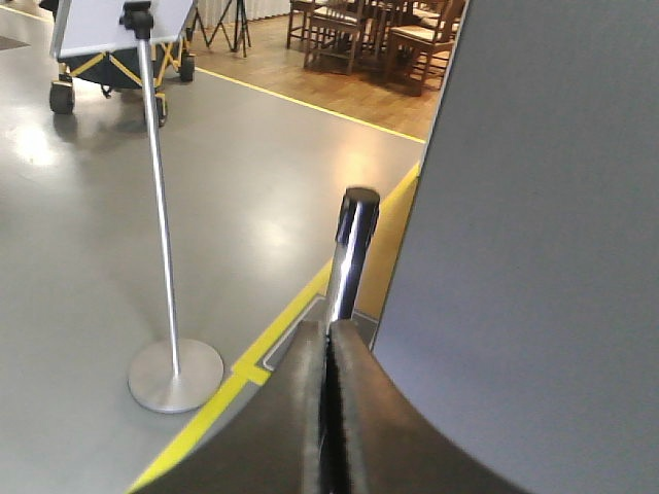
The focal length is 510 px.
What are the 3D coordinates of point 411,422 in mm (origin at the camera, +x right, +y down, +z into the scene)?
(13, 29, 79)

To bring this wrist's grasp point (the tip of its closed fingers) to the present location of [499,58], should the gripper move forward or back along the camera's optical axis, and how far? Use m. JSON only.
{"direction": "forward", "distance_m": 0.230}

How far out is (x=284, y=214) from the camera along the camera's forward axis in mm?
2490

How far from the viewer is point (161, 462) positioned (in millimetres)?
1347

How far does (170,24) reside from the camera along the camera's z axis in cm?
115.6

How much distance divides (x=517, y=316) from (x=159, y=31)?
101.9 cm

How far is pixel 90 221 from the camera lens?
2.225 metres

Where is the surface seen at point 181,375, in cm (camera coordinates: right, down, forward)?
(-44.2, 43.3, 155.0)

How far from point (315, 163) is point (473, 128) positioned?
2.687m

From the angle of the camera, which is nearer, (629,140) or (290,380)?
(290,380)

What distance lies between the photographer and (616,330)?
39.7cm

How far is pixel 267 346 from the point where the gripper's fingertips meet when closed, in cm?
167.4

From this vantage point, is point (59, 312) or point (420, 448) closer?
point (420, 448)

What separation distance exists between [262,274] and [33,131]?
179.3 centimetres

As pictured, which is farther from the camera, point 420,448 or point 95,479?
point 95,479

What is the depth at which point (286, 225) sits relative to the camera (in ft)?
7.909

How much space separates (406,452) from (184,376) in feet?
5.239

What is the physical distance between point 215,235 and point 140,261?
1.167ft

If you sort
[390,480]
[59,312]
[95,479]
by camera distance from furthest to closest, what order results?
1. [59,312]
2. [95,479]
3. [390,480]

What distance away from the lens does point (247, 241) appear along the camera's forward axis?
225.7 cm

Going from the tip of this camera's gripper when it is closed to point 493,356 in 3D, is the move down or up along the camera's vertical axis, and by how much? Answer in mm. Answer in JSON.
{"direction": "down", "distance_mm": 81}

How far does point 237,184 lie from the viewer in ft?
8.852

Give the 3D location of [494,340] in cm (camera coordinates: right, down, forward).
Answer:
(14.5, 9.4, 44.7)

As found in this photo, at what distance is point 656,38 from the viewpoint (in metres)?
0.336

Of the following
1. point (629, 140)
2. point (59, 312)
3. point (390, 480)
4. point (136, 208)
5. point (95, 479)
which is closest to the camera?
point (390, 480)

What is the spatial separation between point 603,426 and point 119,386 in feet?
4.637

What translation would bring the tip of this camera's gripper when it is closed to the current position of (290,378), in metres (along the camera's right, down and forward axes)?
(-0.007, -0.005, -0.031)
